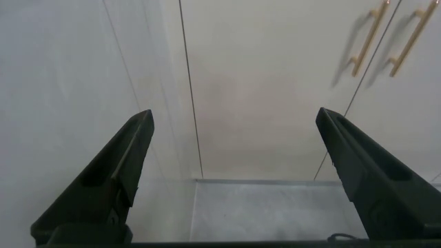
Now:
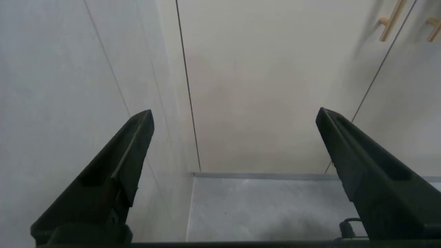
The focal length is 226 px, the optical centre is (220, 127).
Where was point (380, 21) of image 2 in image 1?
[351, 59]
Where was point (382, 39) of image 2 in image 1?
[355, 71]
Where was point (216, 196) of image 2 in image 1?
[217, 201]
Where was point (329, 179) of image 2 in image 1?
[318, 184]
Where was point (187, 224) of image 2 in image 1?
[191, 226]
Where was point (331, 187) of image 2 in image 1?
[320, 191]
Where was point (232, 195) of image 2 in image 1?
[231, 200]
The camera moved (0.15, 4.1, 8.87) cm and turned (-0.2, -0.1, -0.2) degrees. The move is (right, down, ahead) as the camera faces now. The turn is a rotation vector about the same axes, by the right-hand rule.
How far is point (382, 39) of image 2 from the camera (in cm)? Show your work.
In image 1: (355, 71)
Lens distortion: small
Corrected for the turn = (355, 71) rotated by (0.2, 0.1, 0.2) degrees = (356, 71)
Disparity in y = 71 - 39 = 32 px
Pixels from centre = 71 - 127 = -56 px
Depth = (focal length * move down - pixels from centre * move ahead) / disparity = (226 * 4.1 - (-56) * 8.87) / 32 = (926.6 - (-496.72)) / 32 = 1423.32 / 32 = 44.5 cm
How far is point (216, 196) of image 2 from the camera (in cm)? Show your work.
In image 1: (217, 201)
Lens distortion: small
Corrected for the turn = (217, 201) rotated by (0.2, 0.1, 0.2) degrees = (217, 200)
Disparity in y = 200 - 196 = 4 px, too small to triangulate
Depth by eye ~ 74.2 cm
